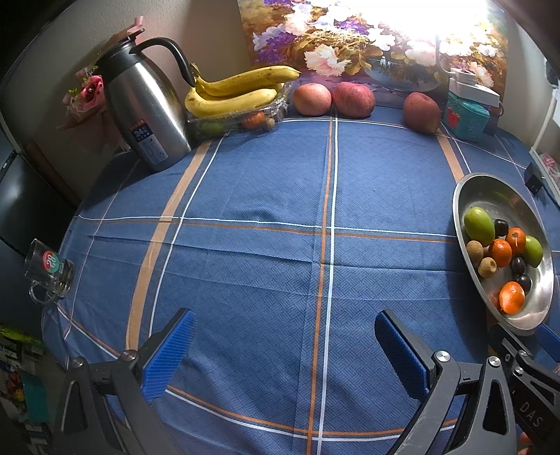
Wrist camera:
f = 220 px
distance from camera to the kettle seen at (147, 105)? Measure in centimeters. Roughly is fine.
24 cm

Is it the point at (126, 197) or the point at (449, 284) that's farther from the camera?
the point at (126, 197)

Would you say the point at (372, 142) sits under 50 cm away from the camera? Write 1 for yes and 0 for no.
1

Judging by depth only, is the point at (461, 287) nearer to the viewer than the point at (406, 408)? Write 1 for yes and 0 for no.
0

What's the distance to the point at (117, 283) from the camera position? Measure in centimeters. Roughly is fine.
25 cm

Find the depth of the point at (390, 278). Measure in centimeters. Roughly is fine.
20 cm

